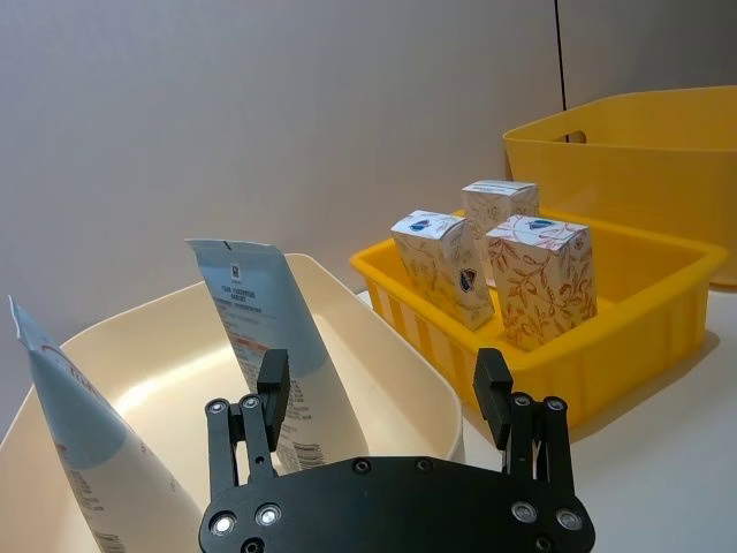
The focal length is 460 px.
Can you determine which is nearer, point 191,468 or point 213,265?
point 213,265

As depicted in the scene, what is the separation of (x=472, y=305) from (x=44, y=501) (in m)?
0.34

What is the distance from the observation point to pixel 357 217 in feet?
1.66

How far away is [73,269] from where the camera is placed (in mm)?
410

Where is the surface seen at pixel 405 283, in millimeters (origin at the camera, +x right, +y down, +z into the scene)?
(38, 5, 456)

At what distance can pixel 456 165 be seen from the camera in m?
0.53

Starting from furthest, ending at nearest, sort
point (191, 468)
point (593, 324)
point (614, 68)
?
point (614, 68)
point (191, 468)
point (593, 324)

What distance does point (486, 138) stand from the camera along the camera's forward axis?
54.0cm

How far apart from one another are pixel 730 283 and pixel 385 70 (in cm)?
36.5

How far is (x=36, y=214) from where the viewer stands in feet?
1.27

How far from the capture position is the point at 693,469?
23.8 centimetres

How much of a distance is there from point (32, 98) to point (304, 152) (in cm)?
22.9

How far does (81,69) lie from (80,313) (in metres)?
0.22

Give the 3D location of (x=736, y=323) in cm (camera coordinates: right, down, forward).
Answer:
(26.6, 3.2, 32.4)

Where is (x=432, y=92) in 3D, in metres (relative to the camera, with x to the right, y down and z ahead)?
(0.071, -0.203, 0.494)

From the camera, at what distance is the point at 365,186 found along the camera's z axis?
0.50 meters

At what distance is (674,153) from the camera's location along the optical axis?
34.1cm

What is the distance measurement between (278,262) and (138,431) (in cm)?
29.6

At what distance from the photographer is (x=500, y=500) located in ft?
0.39

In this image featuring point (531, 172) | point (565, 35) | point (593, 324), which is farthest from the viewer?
point (565, 35)

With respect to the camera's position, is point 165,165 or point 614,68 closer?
point 165,165

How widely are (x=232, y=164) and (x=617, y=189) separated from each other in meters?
0.36

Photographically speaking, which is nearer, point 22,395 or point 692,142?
point 22,395
